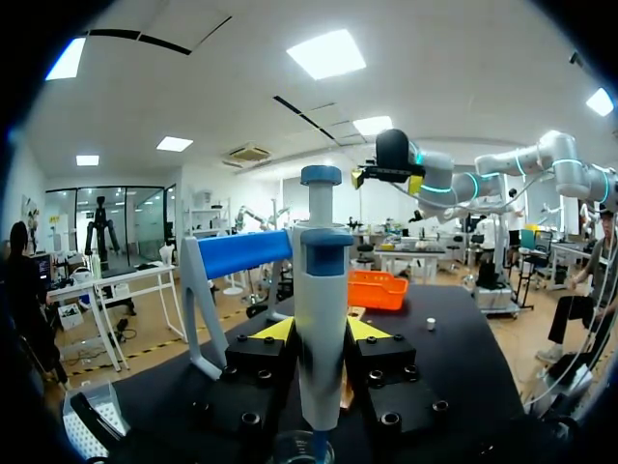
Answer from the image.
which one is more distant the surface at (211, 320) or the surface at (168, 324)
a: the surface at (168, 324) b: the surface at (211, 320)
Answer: a
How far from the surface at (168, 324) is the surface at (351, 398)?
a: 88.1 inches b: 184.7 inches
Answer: a
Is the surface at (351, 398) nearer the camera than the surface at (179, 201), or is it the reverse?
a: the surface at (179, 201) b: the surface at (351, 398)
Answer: b
